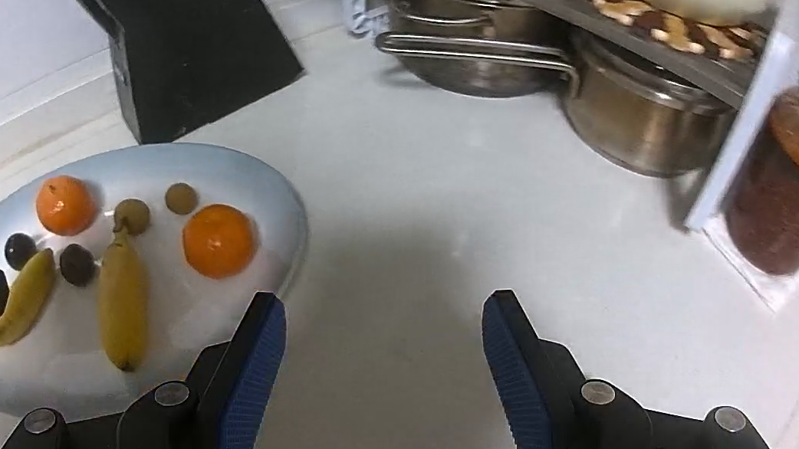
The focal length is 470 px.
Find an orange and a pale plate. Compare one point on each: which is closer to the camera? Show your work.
Orange: at (220, 244), depth: about 26.6 cm
Pale plate: at (58, 368), depth: about 22.8 cm
Compare the depths: 22.8 < 26.6
Closer to the camera: pale plate
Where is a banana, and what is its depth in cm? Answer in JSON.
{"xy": [122, 271], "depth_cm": 25.8}
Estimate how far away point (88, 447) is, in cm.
6.0
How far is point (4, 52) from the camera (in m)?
0.336
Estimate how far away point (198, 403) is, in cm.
7.4
